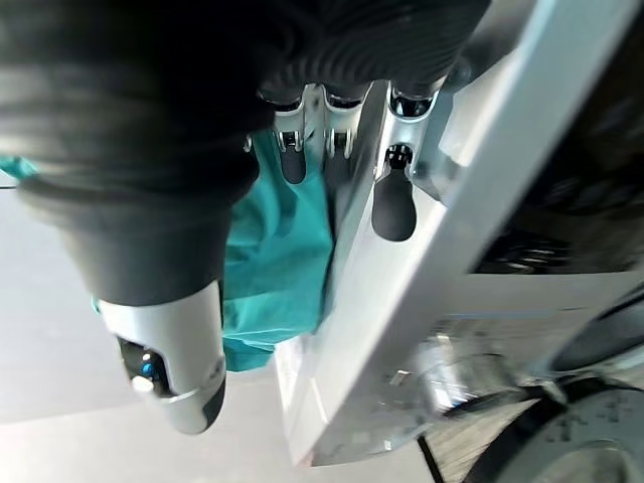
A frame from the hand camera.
[request] If you stretched a string from the spot at pixel (42, 33) straight to the spot at pixel (318, 249), how long would it be?
(a) 33.3 cm
(b) 10.6 cm
(c) 18.8 cm
[reply] c
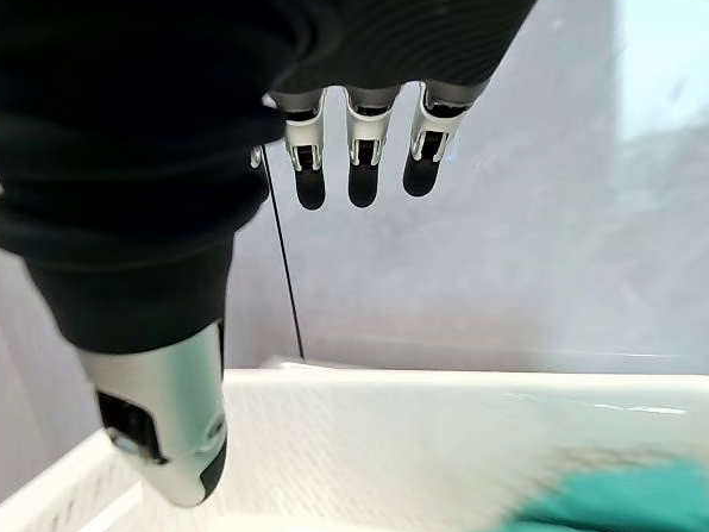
[request] If you stretched a string from the spot at pixel (617, 442) straight to the spot at pixel (686, 468), how long would it be?
(a) 5.7 cm
(b) 2.4 cm
(c) 3.7 cm
(d) 8.8 cm
[reply] c
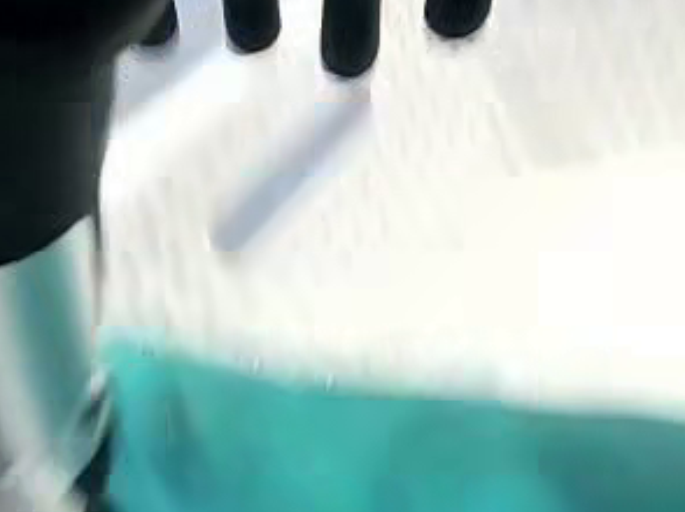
[request] If you stretched a string from the spot at pixel (75, 110) straight to the spot at pixel (12, 468), how long would it be?
(a) 5.3 cm
(b) 2.9 cm
(c) 9.9 cm
(d) 18.5 cm
[reply] a
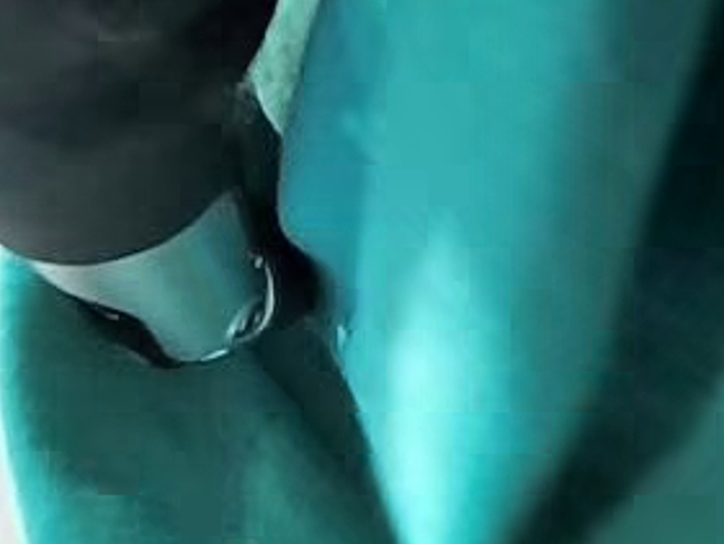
[request] If you stretched a string from the spot at pixel (434, 400) straight to the spot at pixel (161, 6), how long would it be?
(a) 1.1 cm
(b) 0.6 cm
(c) 2.0 cm
(d) 3.7 cm
[reply] d
